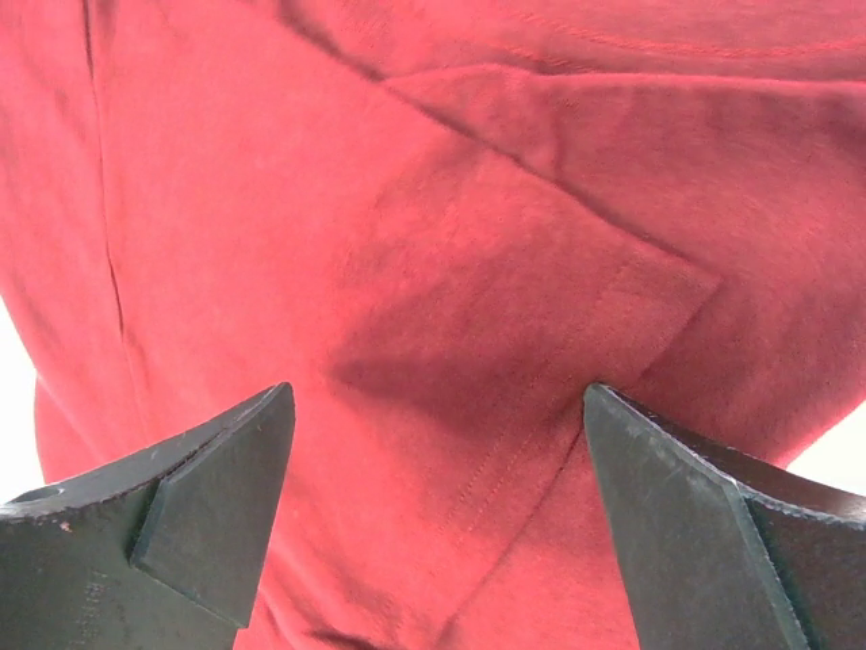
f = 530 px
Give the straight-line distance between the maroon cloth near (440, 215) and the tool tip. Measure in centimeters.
approximately 5.0 cm
